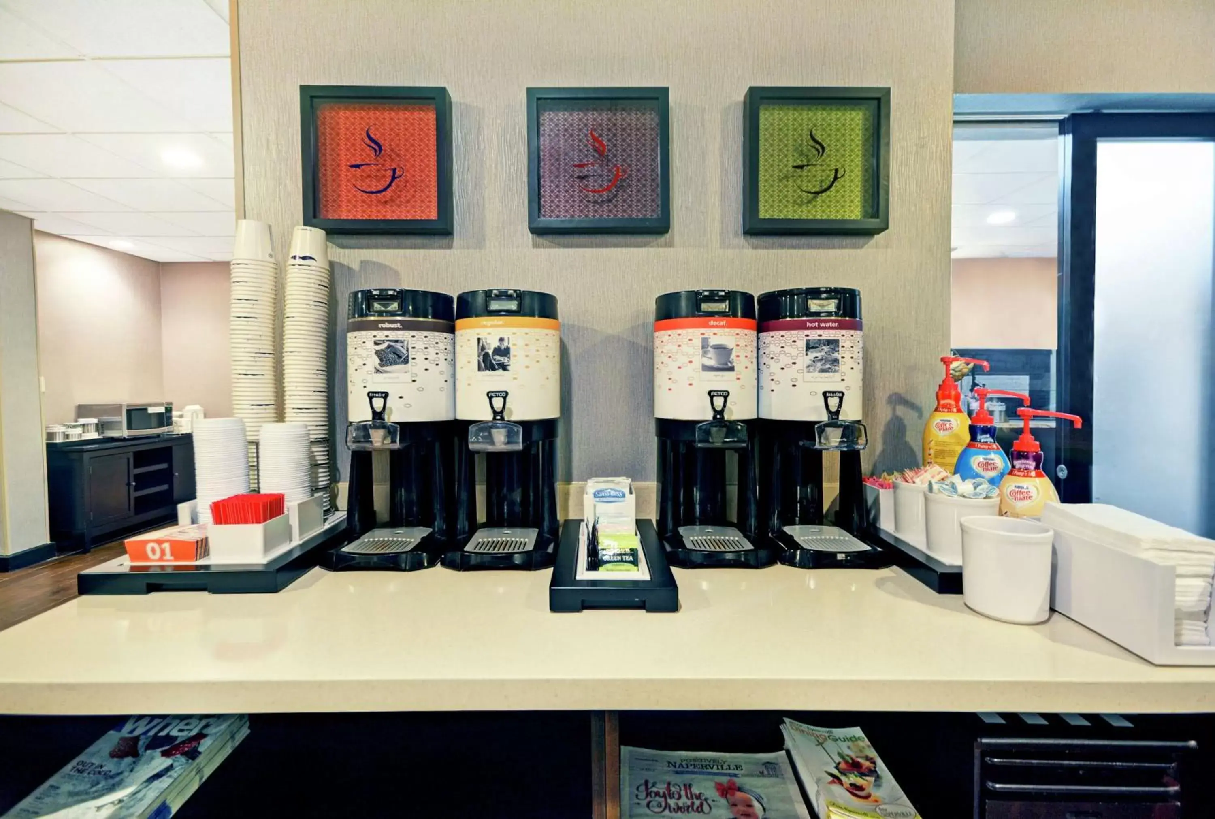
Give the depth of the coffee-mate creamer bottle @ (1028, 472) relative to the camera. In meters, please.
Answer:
1.38
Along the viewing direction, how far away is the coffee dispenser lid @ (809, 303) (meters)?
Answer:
1.50
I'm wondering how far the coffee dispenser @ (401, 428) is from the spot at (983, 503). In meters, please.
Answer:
1.20
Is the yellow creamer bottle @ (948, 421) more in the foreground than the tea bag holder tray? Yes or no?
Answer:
No.
